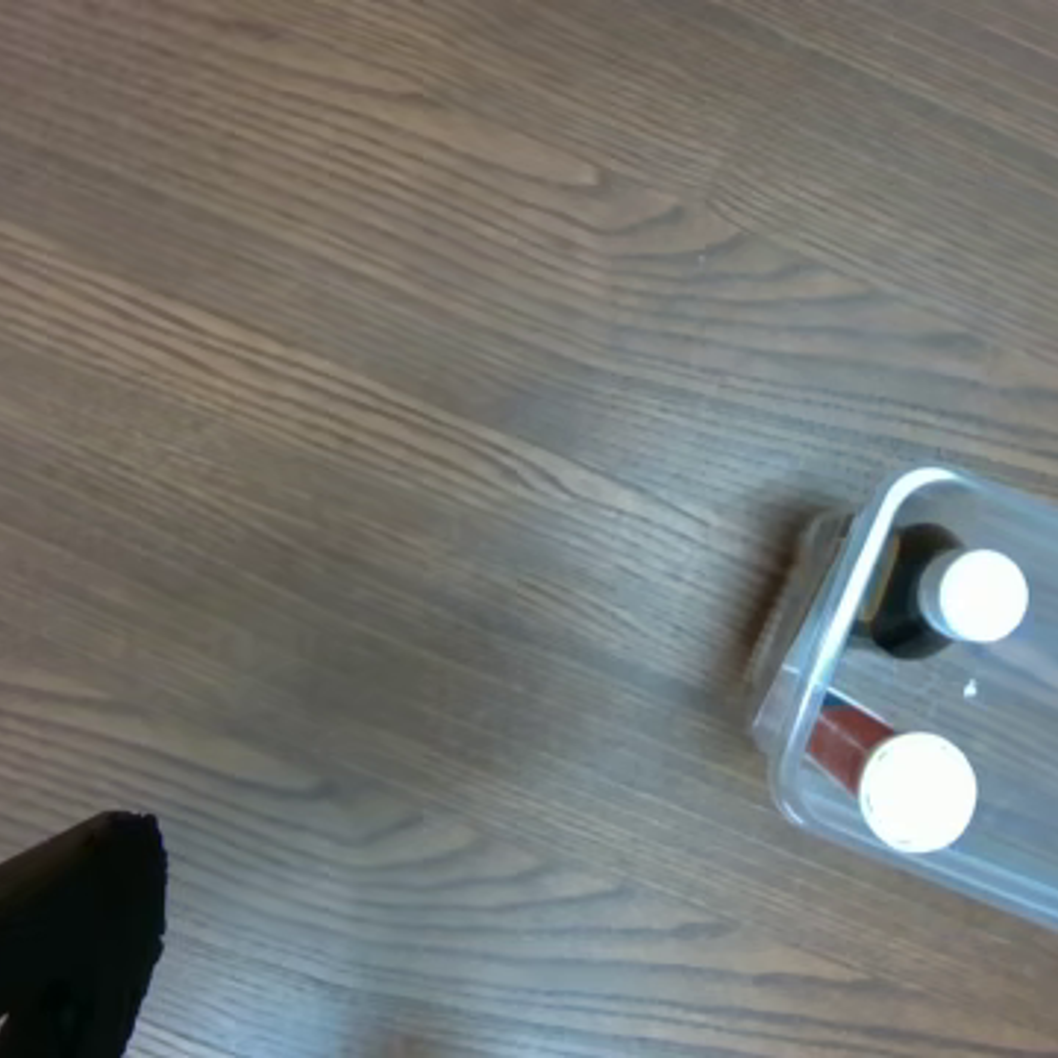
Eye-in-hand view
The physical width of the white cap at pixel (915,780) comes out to 3.5 cm.
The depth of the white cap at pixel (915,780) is 27.5 cm.
